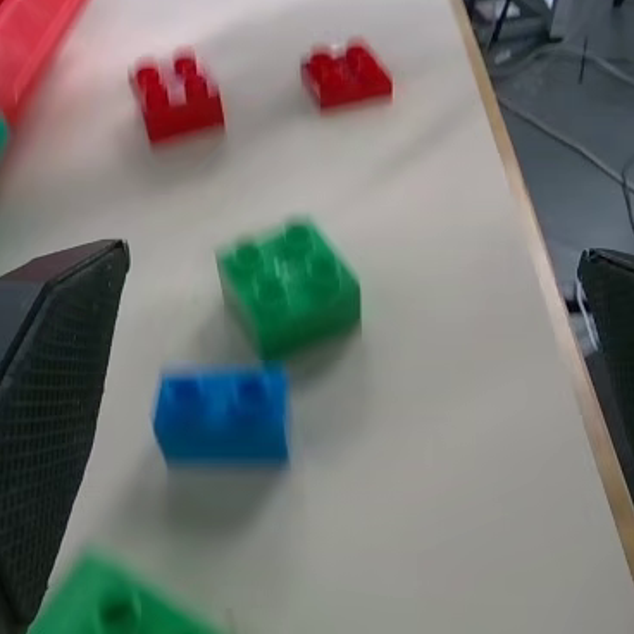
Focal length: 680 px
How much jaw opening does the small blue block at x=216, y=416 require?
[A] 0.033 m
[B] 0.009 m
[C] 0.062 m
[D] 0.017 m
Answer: A
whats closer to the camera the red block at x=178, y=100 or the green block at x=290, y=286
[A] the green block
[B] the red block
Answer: A
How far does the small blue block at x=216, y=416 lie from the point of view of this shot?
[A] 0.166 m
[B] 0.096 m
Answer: A
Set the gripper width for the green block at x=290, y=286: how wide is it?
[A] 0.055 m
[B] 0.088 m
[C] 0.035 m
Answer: C
